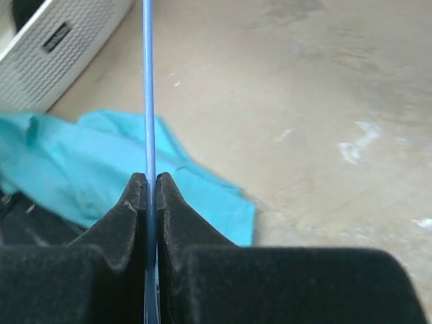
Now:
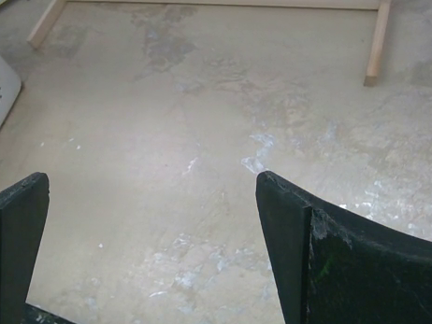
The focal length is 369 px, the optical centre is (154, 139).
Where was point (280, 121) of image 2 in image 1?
[394, 116]
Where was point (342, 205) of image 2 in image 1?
[430, 220]
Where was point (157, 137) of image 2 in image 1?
[258, 96]
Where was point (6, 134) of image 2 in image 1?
[109, 51]
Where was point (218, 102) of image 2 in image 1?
[332, 76]
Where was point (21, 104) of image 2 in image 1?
[129, 23]
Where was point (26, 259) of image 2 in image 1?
on the gripper
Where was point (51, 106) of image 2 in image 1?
[158, 34]
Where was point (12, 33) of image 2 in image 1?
out of view
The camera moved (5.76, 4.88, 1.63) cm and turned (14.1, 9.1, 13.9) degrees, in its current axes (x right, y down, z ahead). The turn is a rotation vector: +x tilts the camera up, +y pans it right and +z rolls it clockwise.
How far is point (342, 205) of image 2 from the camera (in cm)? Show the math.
Match in image 1: (430, 220)
Lens distortion: too large to triangulate
Depth by eye ≈ 41.5 cm
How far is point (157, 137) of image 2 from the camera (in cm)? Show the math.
Match in image 1: (258, 96)
Lens distortion: small
Corrected for the turn = (258, 96) rotated by (-14.1, -9.1, -13.9) degrees = (195, 170)
Disparity in x = 195 - 157 = 38 px
Pixels from centre = 195 - 154 = 41 px
Depth = (focal length × move right - pixels from centre × move ahead) / disparity = (369 × 5.76 - 41 × 1.63) / 38 = (2125.44 - 66.83) / 38 = 2058.61 / 38 = 54.2 cm
